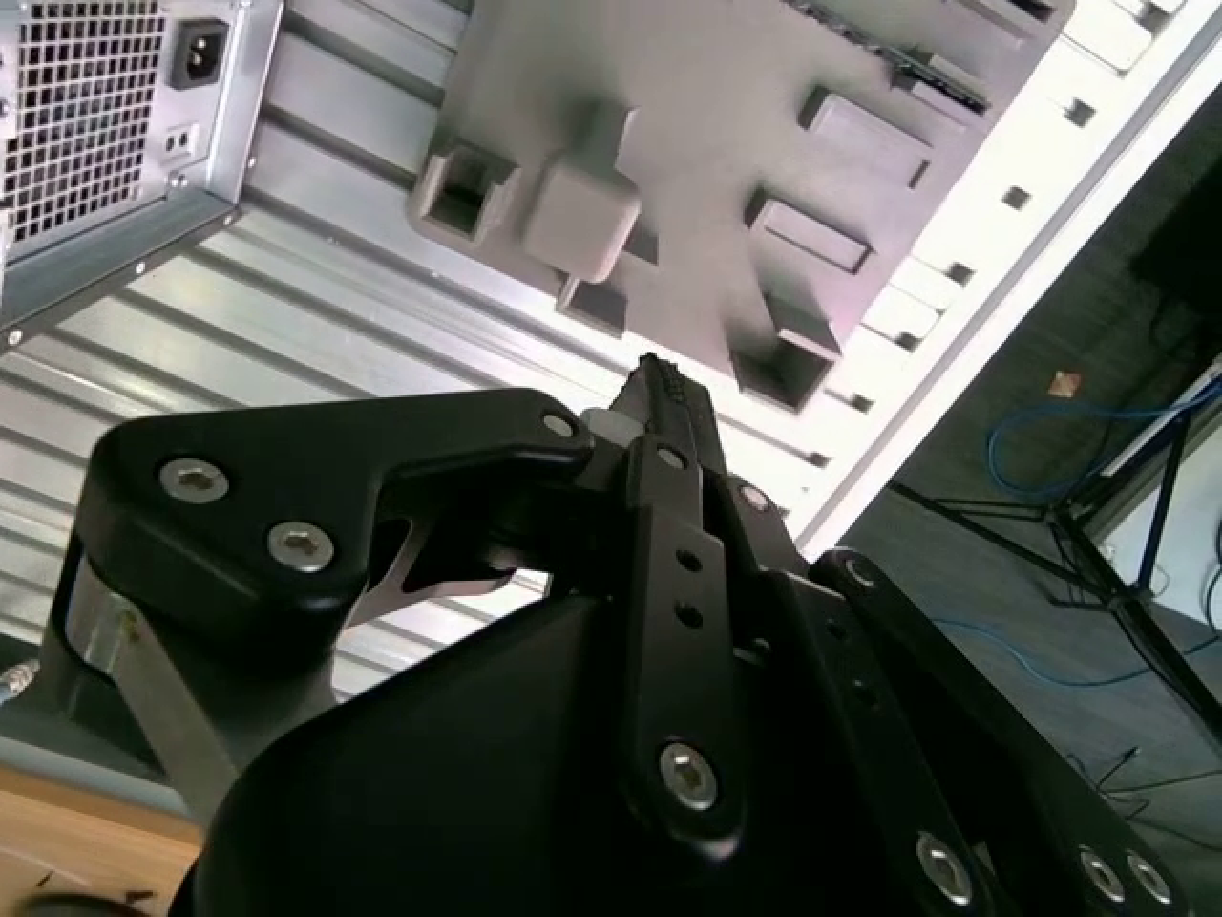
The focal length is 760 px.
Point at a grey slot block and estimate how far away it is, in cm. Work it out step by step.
Pixel: (833, 119)
Edge pixels: (806, 106), (925, 171)
Span in pixels = sqrt((925 - 806)^2 + (171 - 106)^2) = 136 px
True span: about 5.9 cm
Depth = focal length * true span / span in pixels = 760 * 5.9 / 136 = 33.0 cm
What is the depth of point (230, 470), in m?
0.08
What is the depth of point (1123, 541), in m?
1.29
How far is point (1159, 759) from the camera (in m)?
1.81
